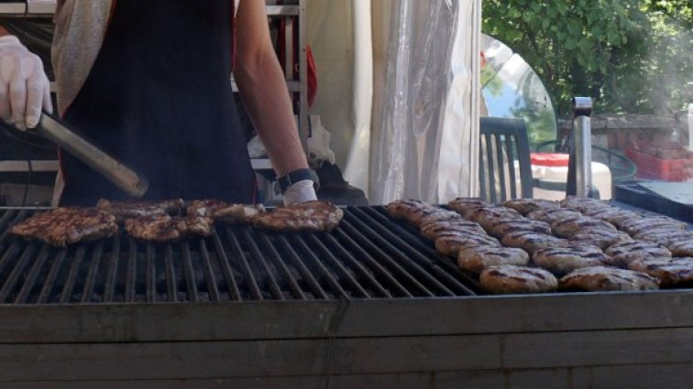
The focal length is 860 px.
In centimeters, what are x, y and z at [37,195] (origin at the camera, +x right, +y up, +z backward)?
(-195, -1, -545)

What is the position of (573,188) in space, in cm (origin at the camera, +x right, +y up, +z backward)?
(104, 3, -397)

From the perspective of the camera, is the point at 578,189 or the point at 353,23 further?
the point at 353,23

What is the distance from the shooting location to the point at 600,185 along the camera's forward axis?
5.93 metres

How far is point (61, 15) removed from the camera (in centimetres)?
338

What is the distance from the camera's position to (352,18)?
5000mm

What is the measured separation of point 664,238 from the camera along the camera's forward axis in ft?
8.67

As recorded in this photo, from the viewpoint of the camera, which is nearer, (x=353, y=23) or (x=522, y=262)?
(x=522, y=262)

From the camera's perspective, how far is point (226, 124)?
3.49 metres

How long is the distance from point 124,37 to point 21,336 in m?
1.78

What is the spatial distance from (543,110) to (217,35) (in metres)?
4.15

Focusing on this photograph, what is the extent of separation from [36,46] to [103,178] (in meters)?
2.13

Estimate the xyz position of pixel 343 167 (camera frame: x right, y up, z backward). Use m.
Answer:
(-0.02, 0.16, -5.17)

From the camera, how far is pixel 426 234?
2.71 meters

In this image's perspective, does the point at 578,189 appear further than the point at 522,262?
Yes

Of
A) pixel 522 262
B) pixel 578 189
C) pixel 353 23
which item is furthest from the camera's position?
pixel 353 23

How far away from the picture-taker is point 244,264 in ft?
7.61

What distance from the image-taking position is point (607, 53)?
11.1 meters

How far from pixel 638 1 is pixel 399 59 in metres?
7.69

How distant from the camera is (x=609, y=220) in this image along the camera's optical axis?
297cm

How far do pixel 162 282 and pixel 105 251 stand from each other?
14.0 inches

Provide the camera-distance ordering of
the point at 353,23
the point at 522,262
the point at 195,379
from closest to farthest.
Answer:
the point at 195,379, the point at 522,262, the point at 353,23

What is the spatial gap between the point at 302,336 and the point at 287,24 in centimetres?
344
